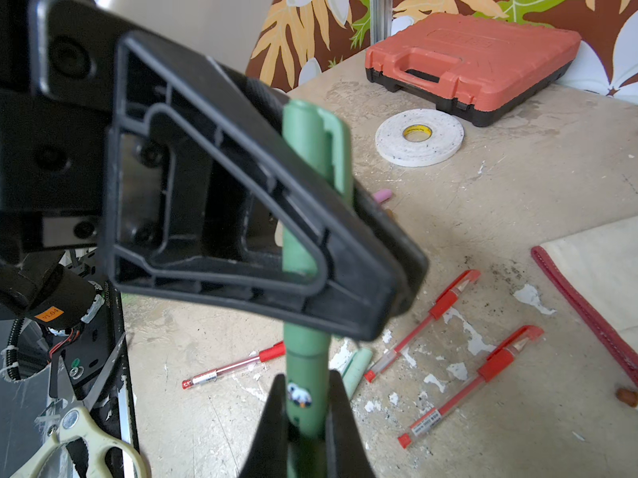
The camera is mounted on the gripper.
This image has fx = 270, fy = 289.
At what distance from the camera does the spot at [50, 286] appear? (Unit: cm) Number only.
27.8
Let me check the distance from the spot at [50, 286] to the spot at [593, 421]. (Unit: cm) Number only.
50.5
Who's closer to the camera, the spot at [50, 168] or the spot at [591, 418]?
spot at [50, 168]
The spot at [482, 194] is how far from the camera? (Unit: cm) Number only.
34.1
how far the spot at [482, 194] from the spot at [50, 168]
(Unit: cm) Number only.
38.4
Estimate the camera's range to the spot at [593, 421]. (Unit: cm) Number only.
20.9
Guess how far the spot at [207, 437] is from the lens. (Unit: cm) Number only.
23.8
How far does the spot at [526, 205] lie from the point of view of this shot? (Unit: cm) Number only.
32.2
